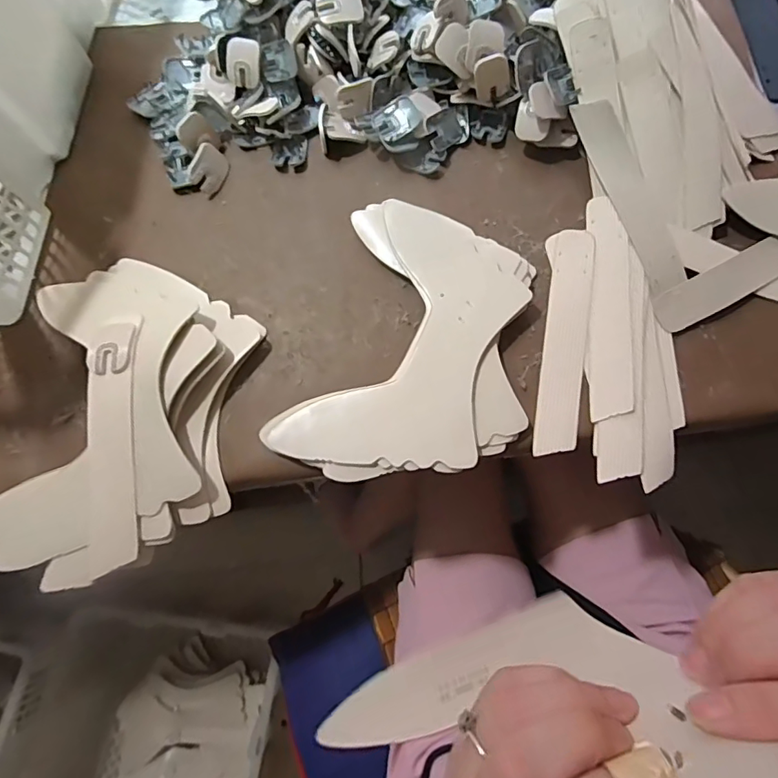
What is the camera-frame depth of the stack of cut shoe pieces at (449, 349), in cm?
38.8
